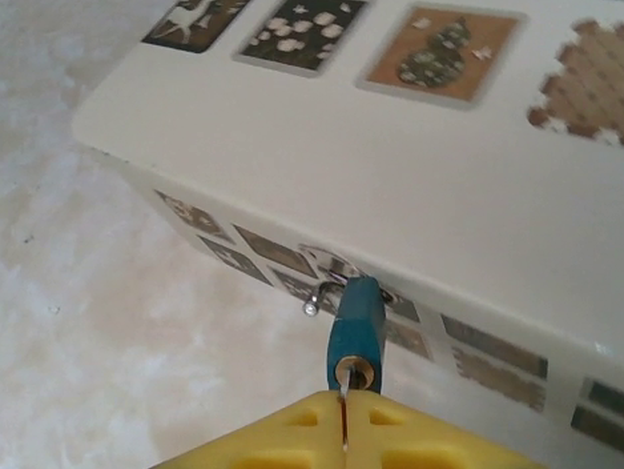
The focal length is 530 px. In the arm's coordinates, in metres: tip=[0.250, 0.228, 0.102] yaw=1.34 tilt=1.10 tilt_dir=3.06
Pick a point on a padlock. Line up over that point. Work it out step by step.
Padlock: at (357, 319)
Where the gripper would land: (357, 433)
Error right in the picture ≈ 0.003 m
Error up in the picture ≈ 0.020 m
Picture right, in the arm's axes = (cos(yaw), sin(yaw)) = (cos(1.34), sin(1.34)) = (0.229, 0.973)
Picture up, in the arm's axes = (-sin(yaw), cos(yaw)) = (-0.973, 0.229)
Move = error right × picture right + error up × picture up = 0.003 × (0.229, 0.973) + 0.020 × (-0.973, 0.229) = (-0.019, 0.007) m
Target = tip + move = (0.250, 0.228) + (-0.019, 0.007) = (0.231, 0.235) m
Length of the move = √((-0.019)² + 0.007²) = 0.02025 m
Lined up before the move (within 0.02 m)? 0.02025 ≥ 0.02, so no
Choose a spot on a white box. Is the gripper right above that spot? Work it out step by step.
White box: at (445, 203)
Where the gripper would land: (357, 433)
Error right in the picture ≈ 0.023 m
Error up in the picture ≈ 0.050 m
Picture right, in the arm's axes = (cos(yaw), sin(yaw)) = (cos(1.34), sin(1.34)) = (0.229, 0.973)
Picture up, in the arm's axes = (-sin(yaw), cos(yaw)) = (-0.973, 0.229)
Move = error right × picture right + error up × picture up = 0.023 × (0.229, 0.973) + 0.050 × (-0.973, 0.229) = (-0.043, 0.034) m
Target = tip + move = (0.250, 0.228) + (-0.043, 0.034) = (0.207, 0.262) m
Length of the move = √((-0.043)² + 0.034²) = 0.055 m
Lined up (within 0.02 m)? 0.055 ≥ 0.02, so no
